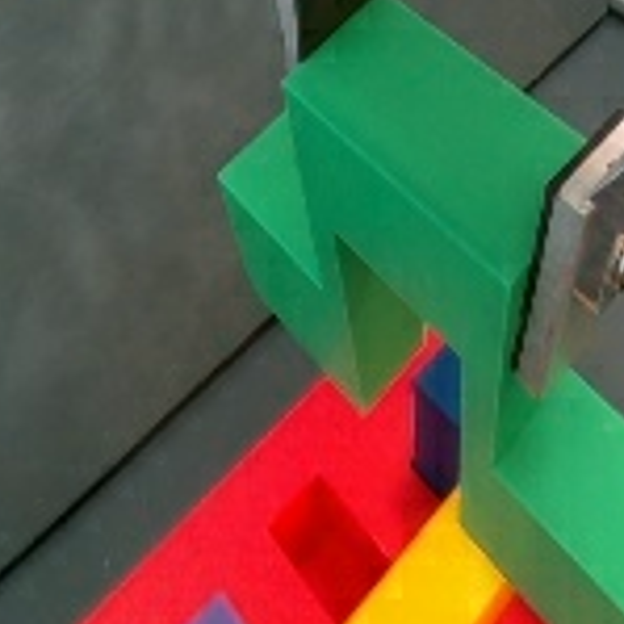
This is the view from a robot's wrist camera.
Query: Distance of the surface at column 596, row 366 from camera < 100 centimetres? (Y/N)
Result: Y.
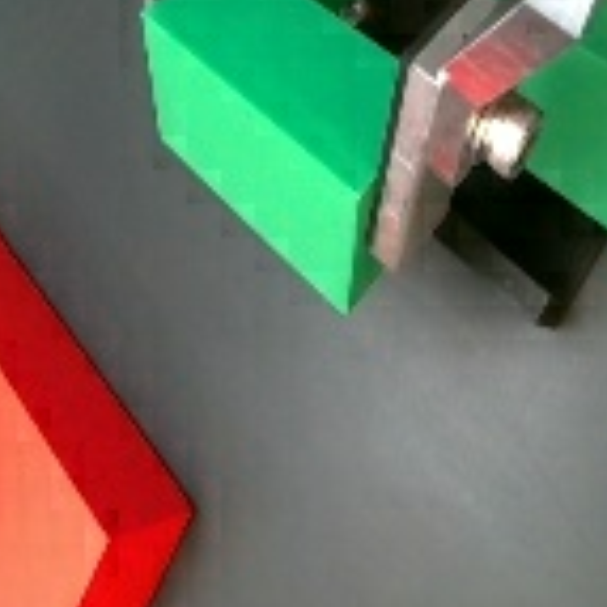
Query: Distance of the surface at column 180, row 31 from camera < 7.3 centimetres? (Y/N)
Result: N.
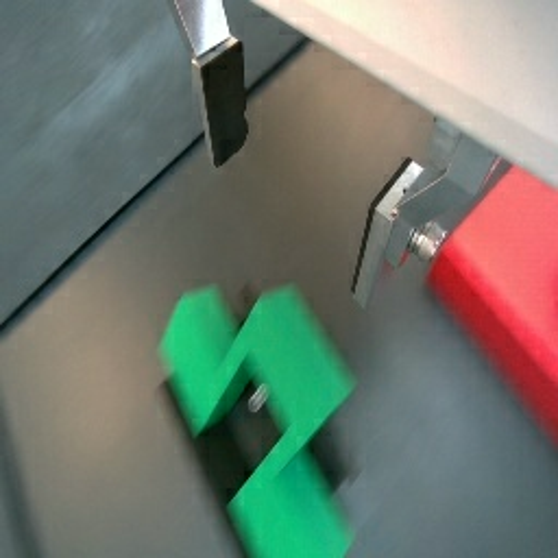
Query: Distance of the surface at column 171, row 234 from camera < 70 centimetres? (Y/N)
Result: Y.
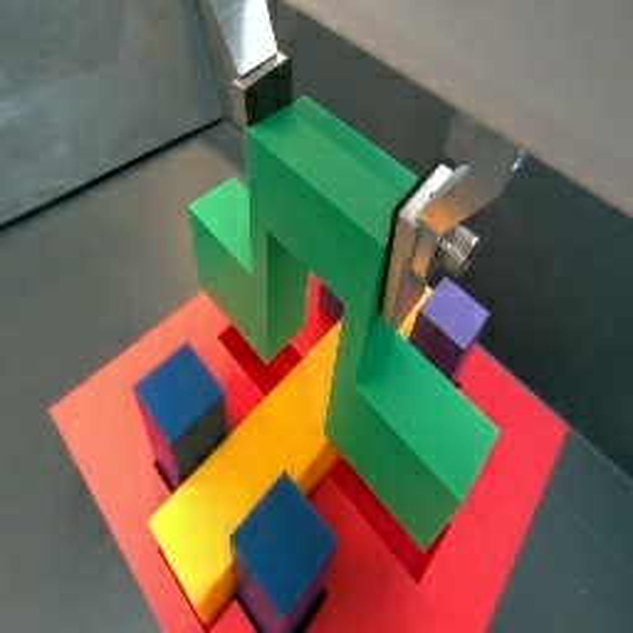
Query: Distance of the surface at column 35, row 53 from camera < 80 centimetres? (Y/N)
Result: Y.
